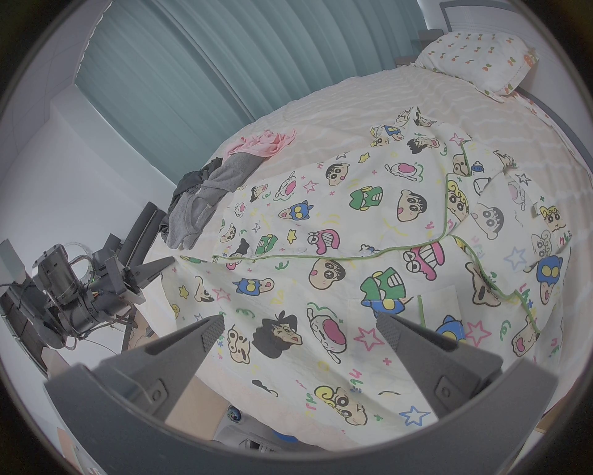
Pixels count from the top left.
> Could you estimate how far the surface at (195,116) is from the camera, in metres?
1.192 metres
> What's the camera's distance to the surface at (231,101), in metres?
1.094 metres
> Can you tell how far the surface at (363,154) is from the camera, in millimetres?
243 millimetres
